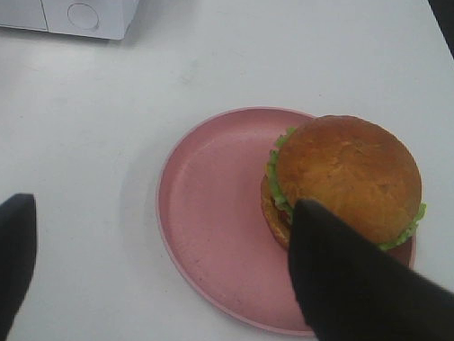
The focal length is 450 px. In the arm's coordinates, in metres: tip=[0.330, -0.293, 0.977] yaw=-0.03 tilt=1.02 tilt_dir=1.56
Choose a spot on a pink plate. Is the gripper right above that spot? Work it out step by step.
Pink plate: pixel (213, 209)
Spot straight below the gripper: below the picture
Gap right in the picture ≈ 0.040 m
Gap up in the picture ≈ 0.123 m
Picture right, in the arm's axes = (cos(yaw), sin(yaw)) = (cos(-0.03), sin(-0.03)) = (1.000, -0.030)
Picture up, in the arm's axes = (-sin(yaw), cos(yaw)) = (0.030, 1.000)
Move = gap right × picture right + gap up × picture up = 0.040 × (1.000, -0.030) + 0.123 × (0.030, 1.000) = (0.044, 0.122) m
Target = tip + move = (0.330, -0.293) + (0.044, 0.122) = (0.374, -0.171) m
Distance to move = √(0.044² + 0.122²) = 0.130 m
Lined up (within 0.02 m)? 0.130 ≥ 0.02, so no
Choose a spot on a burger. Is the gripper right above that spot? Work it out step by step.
Burger: pixel (348, 177)
Spot straight below the gripper: below the picture
Gap right in the picture ≈ 0.126 m
Gap up in the picture ≈ 0.105 m
Picture right, in the arm's axes = (cos(yaw), sin(yaw)) = (cos(-0.03), sin(-0.03)) = (1.000, -0.030)
Picture up, in the arm's axes = (-sin(yaw), cos(yaw)) = (0.030, 1.000)
Move = gap right × picture right + gap up × picture up = 0.126 × (1.000, -0.030) + 0.105 × (0.030, 1.000) = (0.129, 0.101) m
Target = tip + move = (0.330, -0.293) + (0.129, 0.101) = (0.459, -0.192) m
Distance to move = √(0.129² + 0.101²) = 0.164 m
Lined up (within 0.02 m)? 0.164 ≥ 0.02, so no
